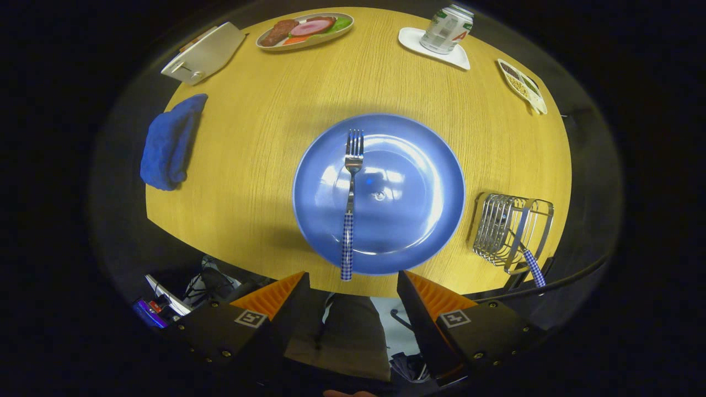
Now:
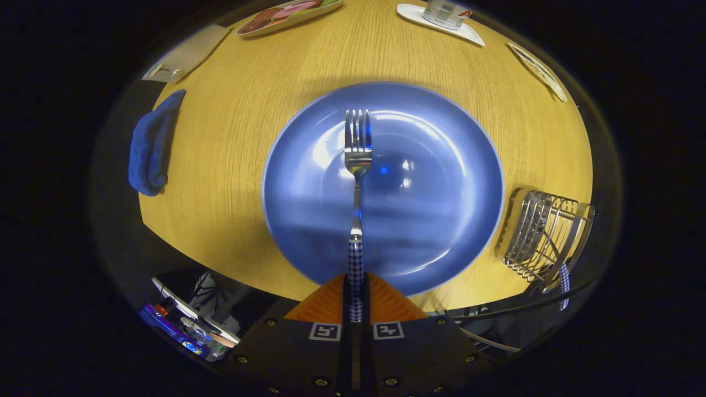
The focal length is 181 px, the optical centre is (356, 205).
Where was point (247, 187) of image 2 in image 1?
[271, 188]
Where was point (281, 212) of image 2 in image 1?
[301, 205]
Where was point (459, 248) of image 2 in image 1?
[428, 240]
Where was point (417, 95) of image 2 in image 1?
[403, 126]
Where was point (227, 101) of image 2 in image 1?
[253, 114]
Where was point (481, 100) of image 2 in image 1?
[455, 124]
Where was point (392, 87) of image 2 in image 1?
[386, 119]
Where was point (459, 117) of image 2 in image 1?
[433, 141]
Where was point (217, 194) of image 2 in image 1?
[240, 191]
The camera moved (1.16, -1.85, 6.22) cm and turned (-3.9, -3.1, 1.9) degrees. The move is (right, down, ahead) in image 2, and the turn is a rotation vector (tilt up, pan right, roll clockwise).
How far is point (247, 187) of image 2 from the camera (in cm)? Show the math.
Same point in image 1: (271, 188)
Lens distortion: too large to triangulate
Estimated depth: about 16.8 cm
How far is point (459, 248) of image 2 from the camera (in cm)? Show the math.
Same point in image 1: (428, 240)
Lens distortion: too large to triangulate
Estimated depth: about 15.2 cm
